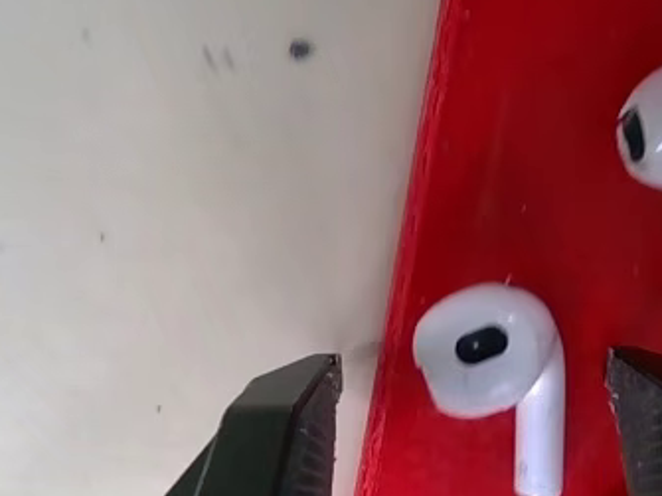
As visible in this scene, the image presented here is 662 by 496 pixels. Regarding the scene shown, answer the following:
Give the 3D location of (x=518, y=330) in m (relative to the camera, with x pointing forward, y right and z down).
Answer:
(0.093, 0.023, 0.010)

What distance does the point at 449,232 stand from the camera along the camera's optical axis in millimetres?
104

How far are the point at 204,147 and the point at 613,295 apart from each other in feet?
0.20

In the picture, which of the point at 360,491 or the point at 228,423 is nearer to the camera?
the point at 228,423

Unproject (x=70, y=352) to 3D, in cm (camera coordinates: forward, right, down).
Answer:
(11.6, -3.7, 1.5)

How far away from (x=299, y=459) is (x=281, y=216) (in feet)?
0.14

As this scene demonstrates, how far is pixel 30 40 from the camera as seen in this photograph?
111 millimetres

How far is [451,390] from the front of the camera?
0.308 ft

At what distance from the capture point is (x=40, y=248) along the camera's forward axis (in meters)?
0.11

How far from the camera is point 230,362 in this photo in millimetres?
114

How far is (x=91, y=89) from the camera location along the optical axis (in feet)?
0.36

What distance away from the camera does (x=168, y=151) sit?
0.11 metres

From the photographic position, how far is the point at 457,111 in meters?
0.10

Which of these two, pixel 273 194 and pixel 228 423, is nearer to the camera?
pixel 228 423

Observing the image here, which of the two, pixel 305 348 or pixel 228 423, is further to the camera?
pixel 305 348

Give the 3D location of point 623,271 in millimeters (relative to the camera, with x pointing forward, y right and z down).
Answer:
(103, 40, 3)

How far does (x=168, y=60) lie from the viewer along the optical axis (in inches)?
4.32

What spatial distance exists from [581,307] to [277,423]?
0.163ft

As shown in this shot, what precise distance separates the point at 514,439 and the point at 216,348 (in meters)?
0.04

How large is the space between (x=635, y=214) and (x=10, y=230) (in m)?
0.09
